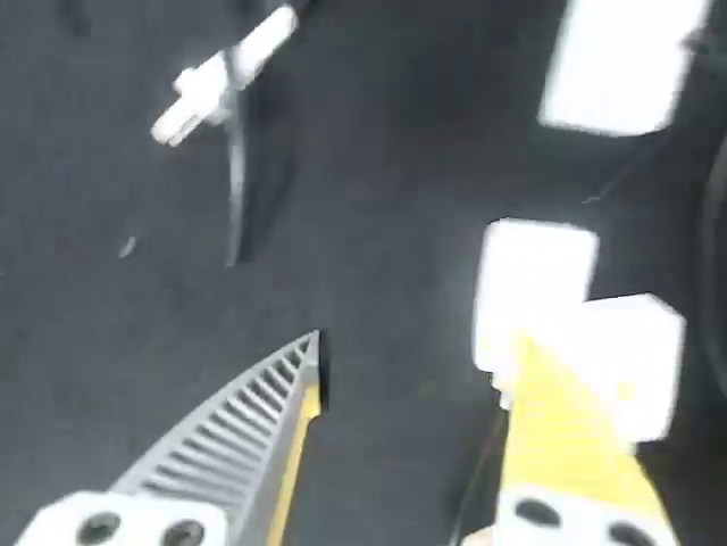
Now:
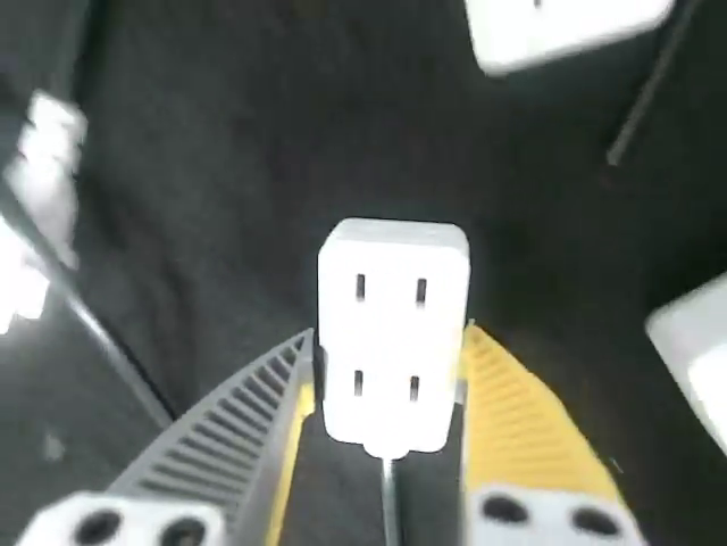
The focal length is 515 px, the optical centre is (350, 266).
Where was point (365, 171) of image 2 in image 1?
[454, 142]
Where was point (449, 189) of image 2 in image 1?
[500, 176]
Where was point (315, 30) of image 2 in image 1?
[466, 41]
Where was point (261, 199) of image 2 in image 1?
[379, 131]
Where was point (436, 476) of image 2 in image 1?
[404, 364]
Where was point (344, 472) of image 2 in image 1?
[342, 341]
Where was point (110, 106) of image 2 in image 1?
[308, 25]
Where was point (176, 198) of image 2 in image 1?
[321, 106]
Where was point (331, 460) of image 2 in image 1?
[337, 329]
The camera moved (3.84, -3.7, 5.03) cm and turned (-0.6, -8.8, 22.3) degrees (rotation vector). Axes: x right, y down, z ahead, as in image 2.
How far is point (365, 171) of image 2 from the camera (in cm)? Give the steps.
Match in image 1: (454, 142)
Lens distortion: small
Corrected for the turn = (454, 142) rotated by (0.6, 8.8, -22.3) degrees = (479, 85)
Disparity in x = 479 - 365 = 114 px
Pixels from centre = 479 - 350 = 129 px
Depth = (focal length * move right - pixels from centre * move ahead) / disparity = (515 * 3.84 - 129 * 5.03) / 114 = (1977.6 - 648.87) / 114 = 1328.73 / 114 = 11.7 cm
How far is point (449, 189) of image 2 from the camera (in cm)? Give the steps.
Match in image 1: (500, 176)
Lens distortion: small
Corrected for the turn = (500, 176) rotated by (0.6, 8.8, -22.3) degrees = (539, 97)
Disparity in y = 97 - 189 = -92 px
Pixels from centre = 97 - 266 = -169 px
Depth = (focal length * move down - pixels from centre * move ahead) / disparity = (515 * (-3.7) - (-169) * 5.03) / (-92) = (-1905.5 - (-850.07)) / (-92) = -1055.43 / (-92) = 11.5 cm
